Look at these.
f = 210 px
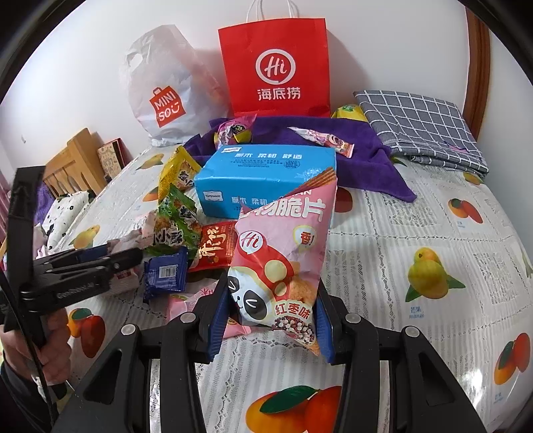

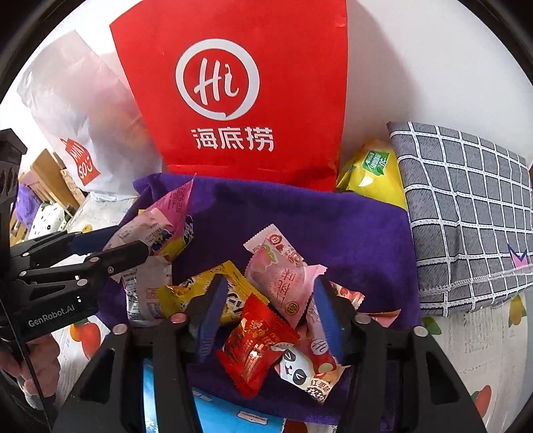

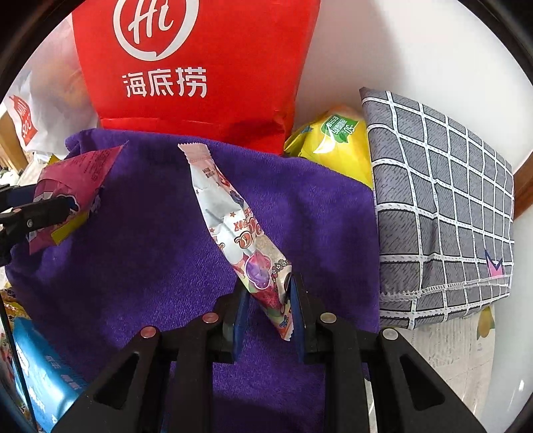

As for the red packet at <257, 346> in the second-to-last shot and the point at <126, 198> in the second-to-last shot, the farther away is the point at <126, 198> in the second-to-last shot.
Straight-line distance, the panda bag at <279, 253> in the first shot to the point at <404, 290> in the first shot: 6 inches.
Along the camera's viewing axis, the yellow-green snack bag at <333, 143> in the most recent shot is 7 inches out.
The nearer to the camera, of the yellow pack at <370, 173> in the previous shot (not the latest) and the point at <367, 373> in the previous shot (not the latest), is the point at <367, 373> in the previous shot (not the latest).
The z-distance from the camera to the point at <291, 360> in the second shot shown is 5 inches.
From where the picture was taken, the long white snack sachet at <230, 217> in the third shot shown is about 4 inches away.
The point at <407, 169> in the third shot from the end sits 11 inches from the camera.
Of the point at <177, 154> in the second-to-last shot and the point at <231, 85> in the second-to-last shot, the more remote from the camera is the point at <177, 154> in the second-to-last shot.
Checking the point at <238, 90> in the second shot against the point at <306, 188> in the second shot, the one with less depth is the point at <238, 90> in the second shot.
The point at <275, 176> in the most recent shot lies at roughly 6 inches from the camera.
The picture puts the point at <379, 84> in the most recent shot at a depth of 7 inches.
